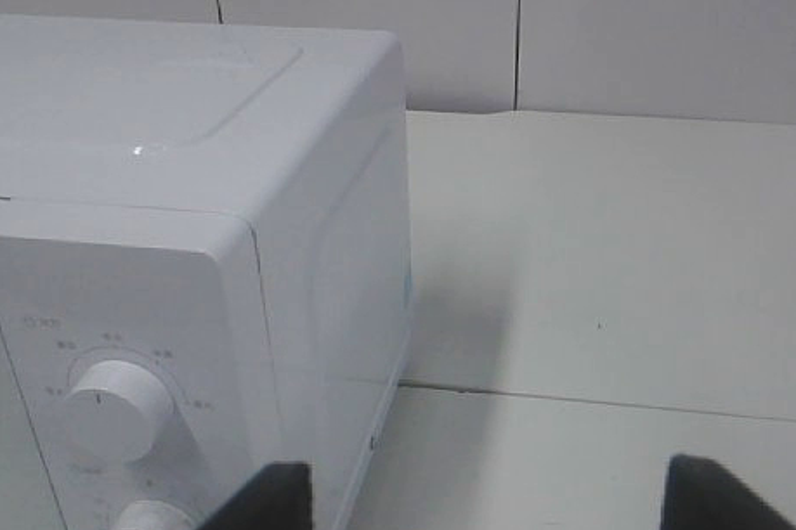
Input: Imagine sliding the timer knob at (118, 413) to where the microwave at (172, 283) is: how far left/right, up/down and forward/back does it go, by the camera's axes? I need it in cm. Count right and up and forward as positive. Format: JSON
Output: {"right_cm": 2, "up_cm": 5, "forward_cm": -1}
Input: Is the width of the timer knob under 2 cm? Format: JSON
Output: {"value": false}
